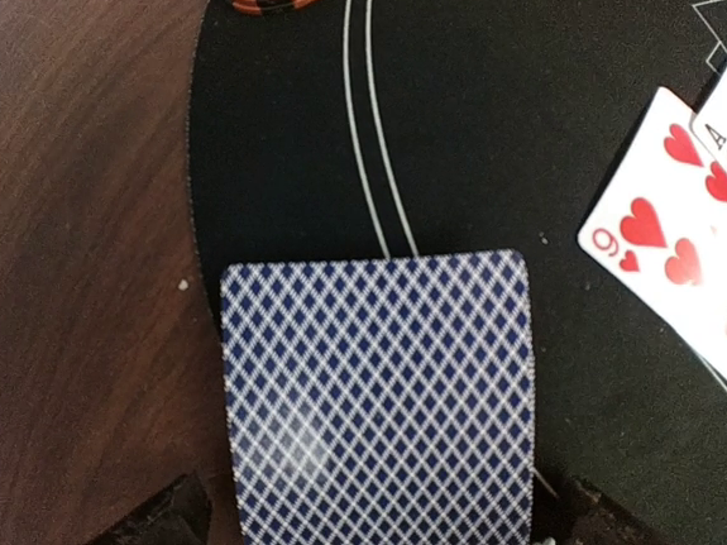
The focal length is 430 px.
pixel (x=259, y=505) distance to camera:
8 centimeters
pixel (x=237, y=213) camera range:
10 centimeters
distant one of pixel (x=321, y=540), pixel (x=118, y=14):
Pixel (x=118, y=14)
